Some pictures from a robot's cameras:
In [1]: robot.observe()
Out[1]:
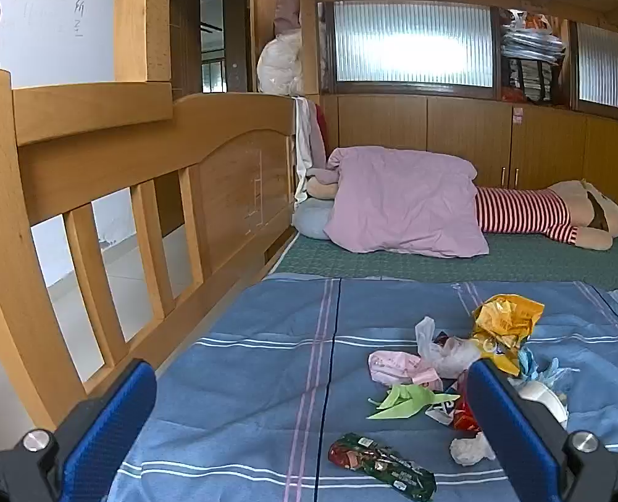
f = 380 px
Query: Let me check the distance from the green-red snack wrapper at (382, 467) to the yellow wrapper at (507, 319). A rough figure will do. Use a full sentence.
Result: Measured in 3D, the distance from the green-red snack wrapper at (382, 467) to the yellow wrapper at (507, 319) is 304 mm.
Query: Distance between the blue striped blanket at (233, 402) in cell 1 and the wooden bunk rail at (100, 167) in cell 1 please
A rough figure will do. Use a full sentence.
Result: Measured in 3D, the distance from the blue striped blanket at (233, 402) in cell 1 to the wooden bunk rail at (100, 167) in cell 1 is 392 mm.
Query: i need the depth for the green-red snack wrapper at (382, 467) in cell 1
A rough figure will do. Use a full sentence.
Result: The green-red snack wrapper at (382, 467) in cell 1 is at a depth of 411 mm.
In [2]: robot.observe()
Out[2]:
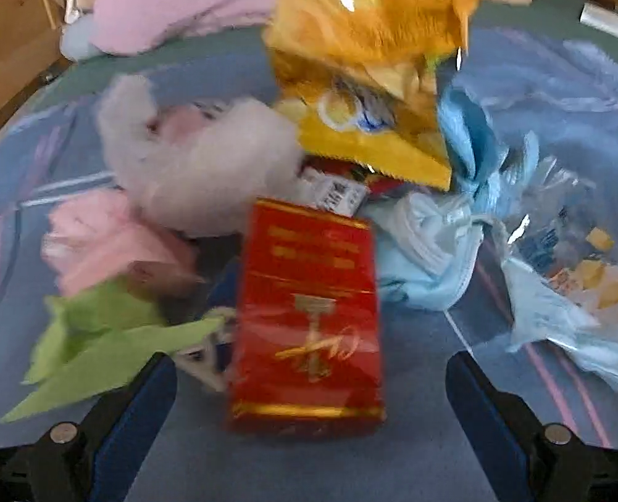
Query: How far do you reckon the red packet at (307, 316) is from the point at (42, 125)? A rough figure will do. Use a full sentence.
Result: The red packet at (307, 316) and the point at (42, 125) sit about 516 mm from each other.
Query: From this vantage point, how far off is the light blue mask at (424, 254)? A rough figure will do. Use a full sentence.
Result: The range from the camera to the light blue mask at (424, 254) is 167 mm.
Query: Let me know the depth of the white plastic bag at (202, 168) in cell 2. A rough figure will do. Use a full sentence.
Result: The camera's distance to the white plastic bag at (202, 168) in cell 2 comes out to 146 mm.
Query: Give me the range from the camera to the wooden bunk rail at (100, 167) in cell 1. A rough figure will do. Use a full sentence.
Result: The distance from the camera to the wooden bunk rail at (100, 167) in cell 1 is 427 mm.
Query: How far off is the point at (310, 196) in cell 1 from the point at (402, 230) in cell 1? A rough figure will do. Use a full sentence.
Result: The vector from the point at (402, 230) in cell 1 to the point at (310, 196) in cell 1 has a length of 393 mm.
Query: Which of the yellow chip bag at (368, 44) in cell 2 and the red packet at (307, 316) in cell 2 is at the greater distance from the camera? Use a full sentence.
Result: Of the pair the yellow chip bag at (368, 44) in cell 2 and the red packet at (307, 316) in cell 2, the one farther out is the yellow chip bag.
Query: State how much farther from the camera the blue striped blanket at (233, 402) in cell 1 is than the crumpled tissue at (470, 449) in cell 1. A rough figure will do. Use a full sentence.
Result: How much farther the blue striped blanket at (233, 402) in cell 1 is than the crumpled tissue at (470, 449) in cell 1 from the camera: 137 mm.
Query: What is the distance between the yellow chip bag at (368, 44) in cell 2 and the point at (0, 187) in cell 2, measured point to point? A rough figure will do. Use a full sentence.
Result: The estimated distance from the point at (0, 187) in cell 2 to the yellow chip bag at (368, 44) in cell 2 is 414 mm.
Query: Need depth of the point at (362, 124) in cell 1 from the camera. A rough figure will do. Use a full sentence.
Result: The camera sees the point at (362, 124) in cell 1 at a depth of 1567 mm.
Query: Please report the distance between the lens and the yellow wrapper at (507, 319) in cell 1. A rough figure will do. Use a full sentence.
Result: Measured from the camera, the yellow wrapper at (507, 319) in cell 1 is 538 mm away.
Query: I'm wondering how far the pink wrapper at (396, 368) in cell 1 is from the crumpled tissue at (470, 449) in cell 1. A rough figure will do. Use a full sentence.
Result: The vector from the crumpled tissue at (470, 449) in cell 1 to the pink wrapper at (396, 368) in cell 1 has a length of 184 mm.
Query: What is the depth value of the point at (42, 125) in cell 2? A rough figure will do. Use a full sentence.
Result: Seen from the camera, the point at (42, 125) in cell 2 lies at a depth of 423 mm.
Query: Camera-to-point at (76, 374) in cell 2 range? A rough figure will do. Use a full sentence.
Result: The scene depth at the point at (76, 374) in cell 2 is 149 mm.
